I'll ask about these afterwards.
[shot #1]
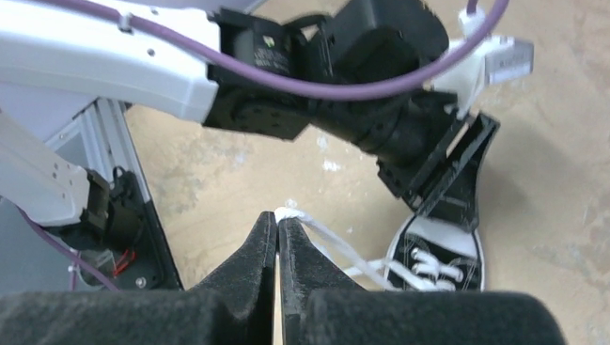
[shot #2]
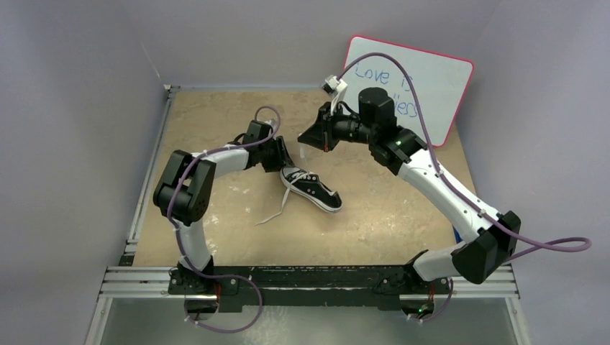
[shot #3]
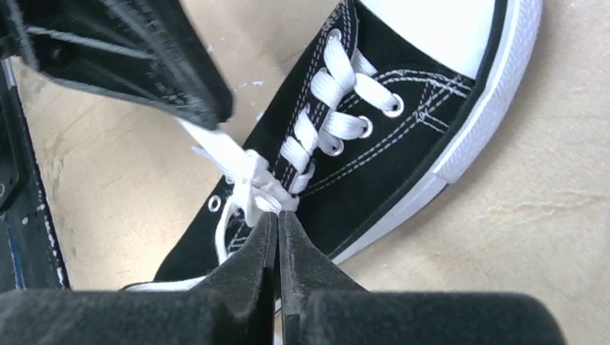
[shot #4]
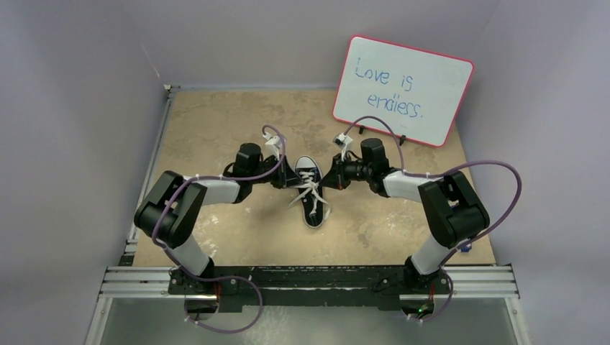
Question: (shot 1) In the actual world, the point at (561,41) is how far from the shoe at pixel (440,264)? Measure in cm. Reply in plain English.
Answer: ~29.8 cm

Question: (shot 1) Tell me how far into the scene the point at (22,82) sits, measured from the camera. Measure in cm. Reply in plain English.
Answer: About 24.2 cm.

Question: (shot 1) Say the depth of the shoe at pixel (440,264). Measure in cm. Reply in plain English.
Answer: Depth: 37.4 cm.

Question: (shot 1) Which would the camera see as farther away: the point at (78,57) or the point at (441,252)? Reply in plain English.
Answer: It would be the point at (441,252).

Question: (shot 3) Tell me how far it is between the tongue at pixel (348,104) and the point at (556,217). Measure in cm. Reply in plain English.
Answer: Around 9.1 cm.

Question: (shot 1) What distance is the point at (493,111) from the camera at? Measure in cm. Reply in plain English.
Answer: It's about 46.8 cm away.

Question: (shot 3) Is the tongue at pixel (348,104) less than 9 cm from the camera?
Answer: no

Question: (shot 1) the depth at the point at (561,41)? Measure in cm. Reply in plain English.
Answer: Depth: 47.0 cm.

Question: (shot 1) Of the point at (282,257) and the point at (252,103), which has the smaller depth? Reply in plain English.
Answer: The point at (282,257) is closest.

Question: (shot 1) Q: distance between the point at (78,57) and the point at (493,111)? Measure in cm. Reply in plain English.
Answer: Looks like 41.7 cm.

